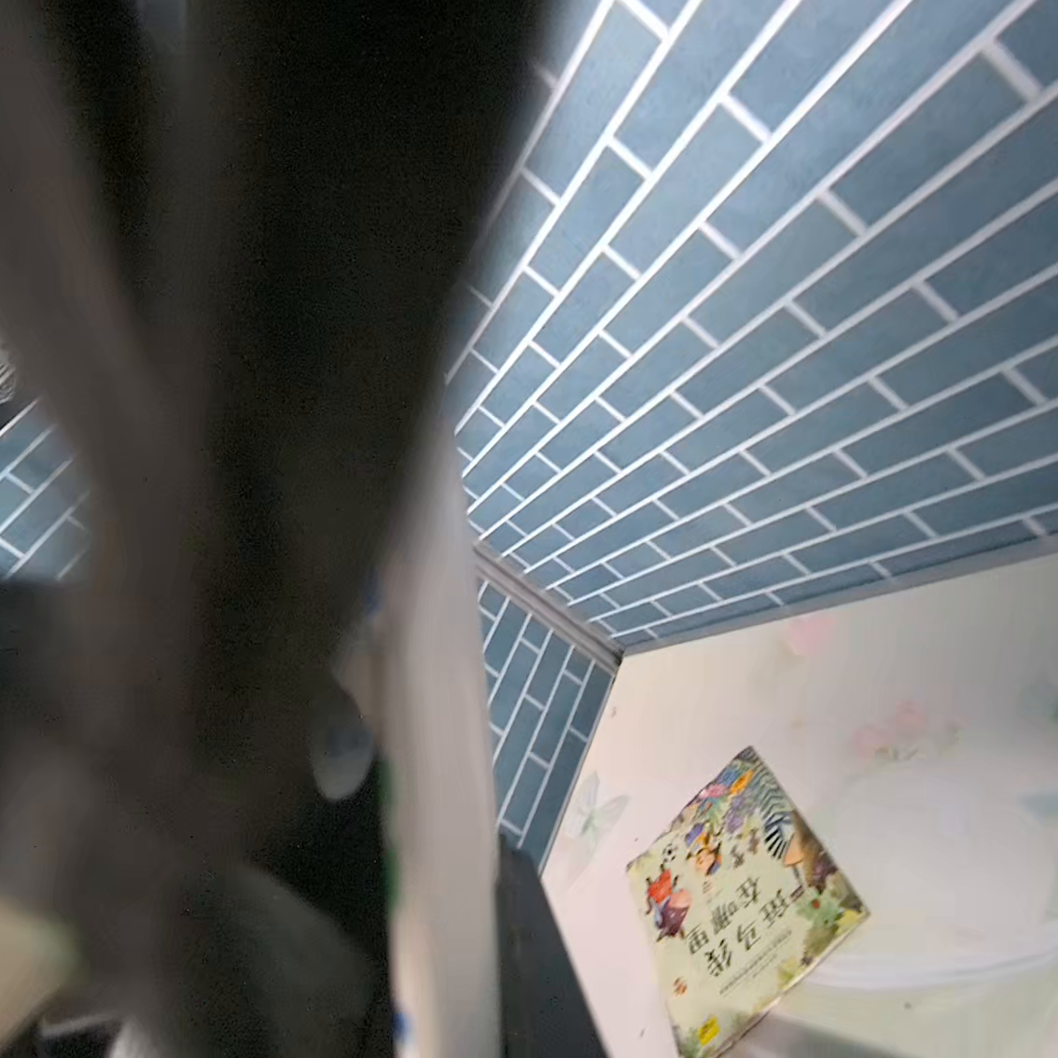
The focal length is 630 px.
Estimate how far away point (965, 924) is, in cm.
37.1
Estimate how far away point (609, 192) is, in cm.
43.9
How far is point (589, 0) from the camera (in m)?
0.36
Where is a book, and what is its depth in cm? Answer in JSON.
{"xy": [743, 897], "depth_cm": 50.6}
